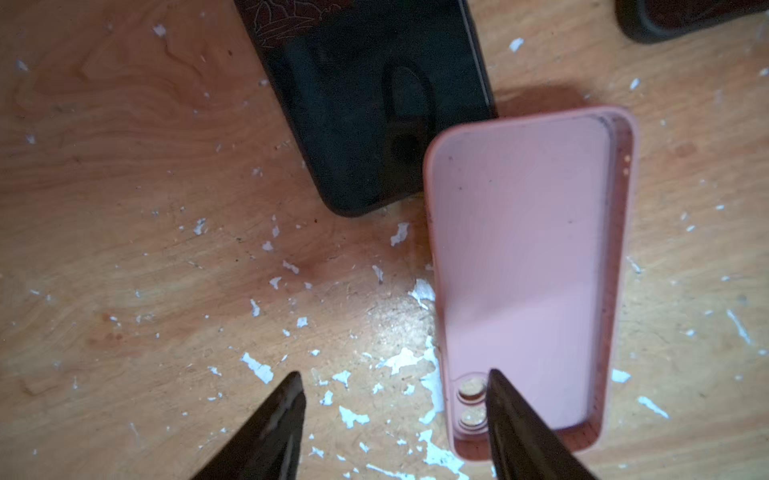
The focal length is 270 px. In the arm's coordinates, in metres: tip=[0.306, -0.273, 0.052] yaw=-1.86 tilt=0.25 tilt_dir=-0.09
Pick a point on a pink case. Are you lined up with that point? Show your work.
Pink case: at (530, 181)
Spot straight below the gripper: (392, 323)
Offset right in the picture ≈ 0.054 m
Offset up in the picture ≈ 0.065 m
Picture right, in the arm's axes = (cos(yaw), sin(yaw)) = (cos(-1.86), sin(-1.86)) = (-0.285, -0.958)
Picture up, in the arm's axes = (-sin(yaw), cos(yaw)) = (0.958, -0.285)
Move = offset right × picture right + offset up × picture up = 0.054 × (-0.285, -0.958) + 0.065 × (0.958, -0.285) = (0.047, -0.070) m
Goal = tip + move = (0.306, -0.273) + (0.047, -0.070) = (0.353, -0.343) m
Length of the move = √(0.047² + (-0.070)²) = 0.084 m
Lined up (within 0.02 m)? 0.084 ≥ 0.02, so no
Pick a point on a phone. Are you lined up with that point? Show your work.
Phone: at (375, 69)
Spot straight below the gripper: (392, 323)
Offset right in the picture ≈ -0.006 m
Offset up in the picture ≈ 0.102 m
Picture right, in the arm's axes = (cos(yaw), sin(yaw)) = (cos(-1.86), sin(-1.86)) = (-0.285, -0.958)
Picture up, in the arm's axes = (-sin(yaw), cos(yaw)) = (0.958, -0.285)
Move = offset right × picture right + offset up × picture up = -0.006 × (-0.285, -0.958) + 0.102 × (0.958, -0.285) = (0.099, -0.023) m
Goal = tip + move = (0.306, -0.273) + (0.099, -0.023) = (0.405, -0.296) m
Length of the move = √(0.099² + (-0.023)²) = 0.102 m
Lined up (within 0.02 m)? 0.102 ≥ 0.02, so no
